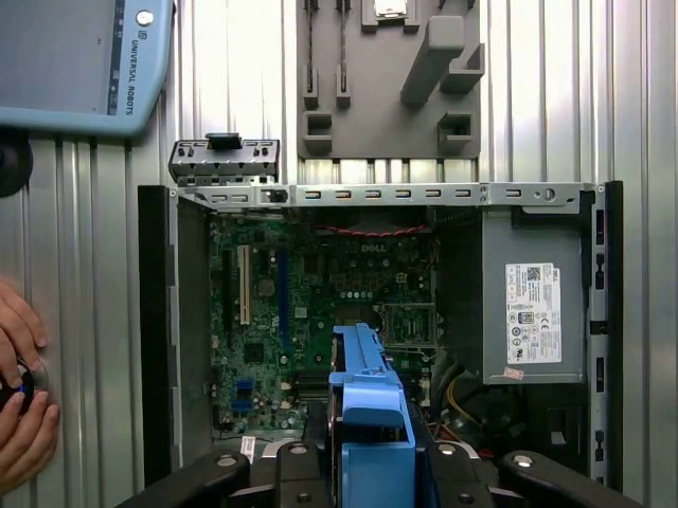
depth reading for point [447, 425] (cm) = 45.4
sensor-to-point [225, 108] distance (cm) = 48.0
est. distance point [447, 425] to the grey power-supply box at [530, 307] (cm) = 19.7
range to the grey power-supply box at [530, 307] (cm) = 32.3
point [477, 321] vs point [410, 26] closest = point [477, 321]
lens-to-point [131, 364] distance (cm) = 48.1
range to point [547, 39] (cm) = 48.2
